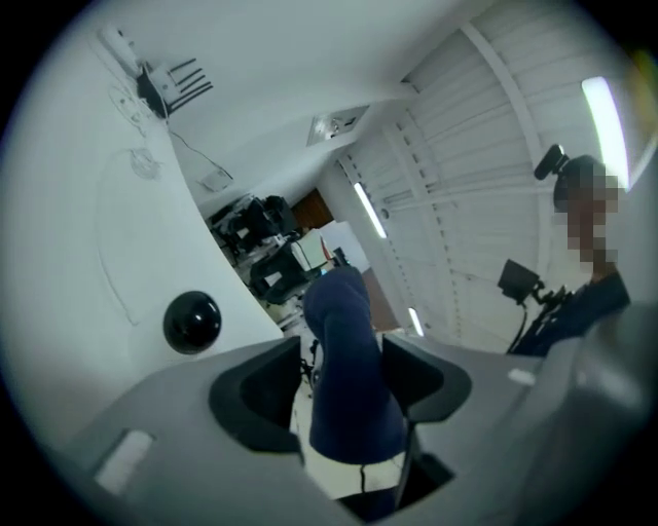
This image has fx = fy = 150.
In camera coordinates, point 371,241 has a depth of 3.86 m.
The estimated distance from point 223,328 to point 427,296 is 4.01 m.
The distance between the lens and point 223,328 is 0.25 m.
As far as I can tell, point 300,168 is 2.36 m from the camera.
